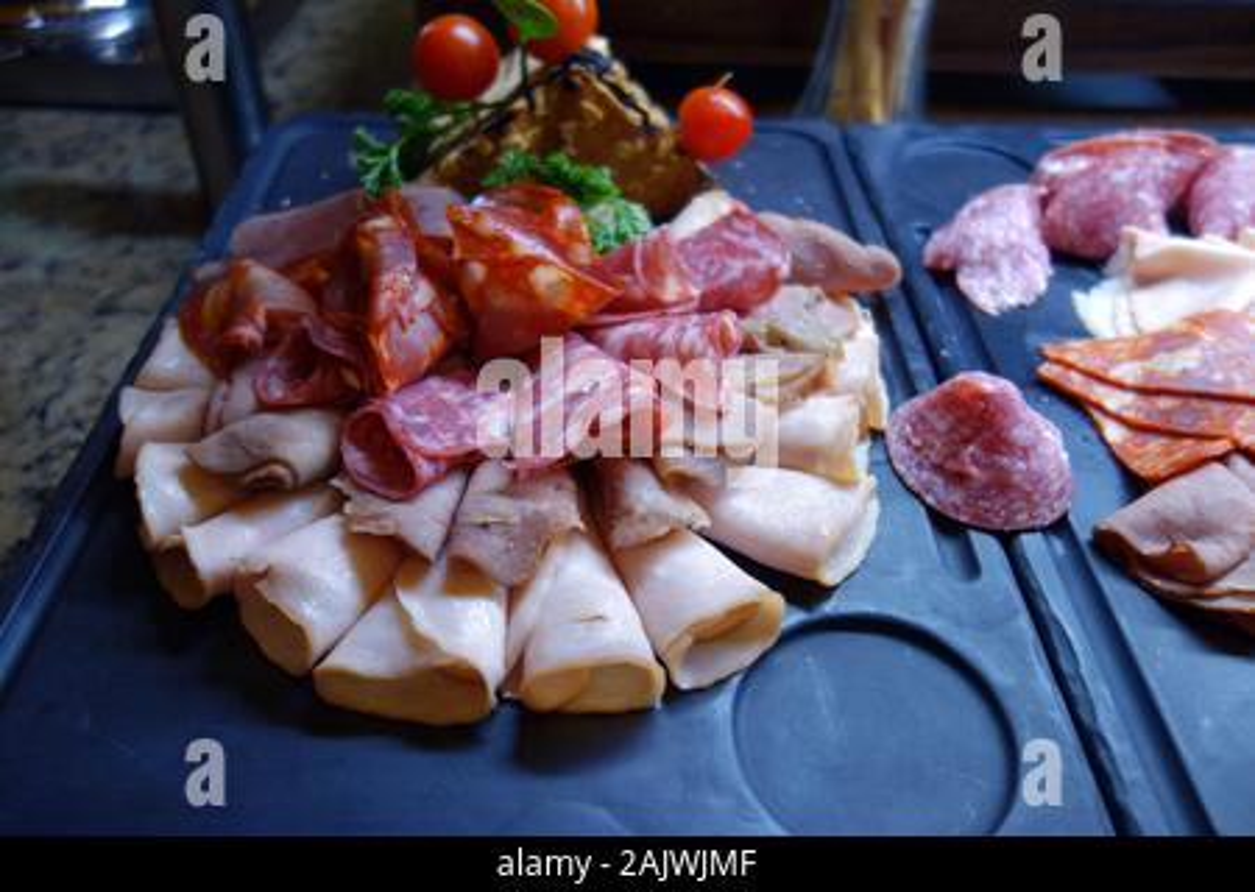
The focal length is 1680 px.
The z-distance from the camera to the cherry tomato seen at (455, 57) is 27 inches.
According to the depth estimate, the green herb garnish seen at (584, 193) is 27 inches from the camera.
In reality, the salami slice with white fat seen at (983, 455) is 3 inches wide.
